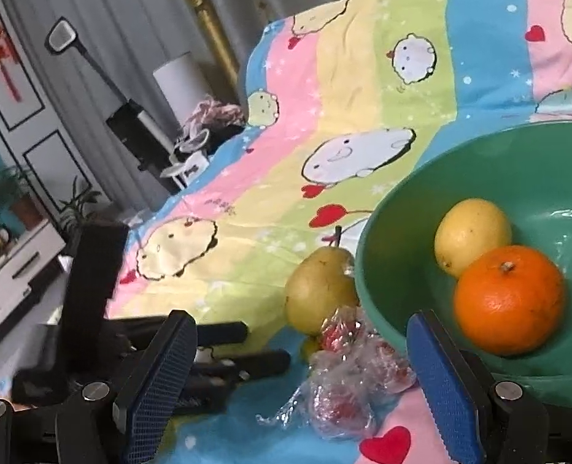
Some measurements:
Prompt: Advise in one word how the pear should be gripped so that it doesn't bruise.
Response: Gently

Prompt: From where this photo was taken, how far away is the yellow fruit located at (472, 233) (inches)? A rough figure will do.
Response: The yellow fruit located at (472, 233) appears at a camera distance of 9 in.

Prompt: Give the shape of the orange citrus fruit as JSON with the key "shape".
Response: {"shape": "round"}

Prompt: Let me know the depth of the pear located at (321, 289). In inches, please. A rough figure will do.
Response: From the viewpoint of this photo, the pear located at (321, 289) is 10 in away.

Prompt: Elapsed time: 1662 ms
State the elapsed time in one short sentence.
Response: The elapsed time is 1662 ms.

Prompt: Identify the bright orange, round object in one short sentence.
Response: It is an orange citrus fruit, such as a mandarin.

